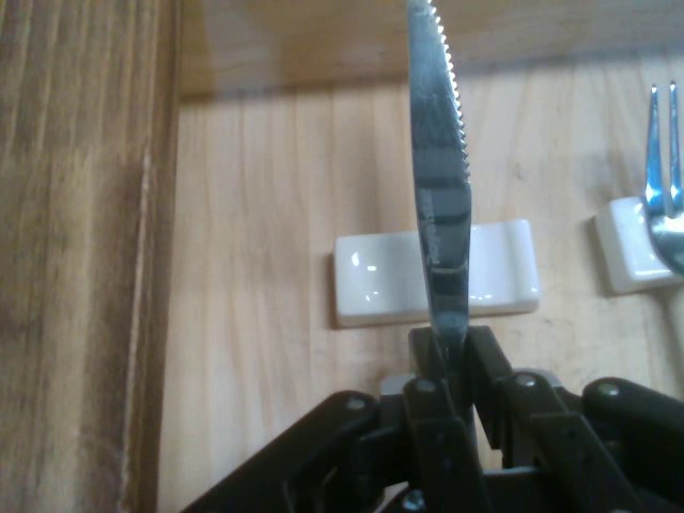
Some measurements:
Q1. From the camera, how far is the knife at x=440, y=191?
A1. Looks like 0.165 metres.

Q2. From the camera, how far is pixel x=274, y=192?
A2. Looks like 0.263 metres.

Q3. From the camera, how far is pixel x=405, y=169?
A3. Looks like 0.259 metres.

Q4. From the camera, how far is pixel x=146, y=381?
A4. Looks like 0.147 metres.

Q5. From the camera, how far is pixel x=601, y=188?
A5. Looks like 0.251 metres.

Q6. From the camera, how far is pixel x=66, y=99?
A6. Looks like 0.165 metres.

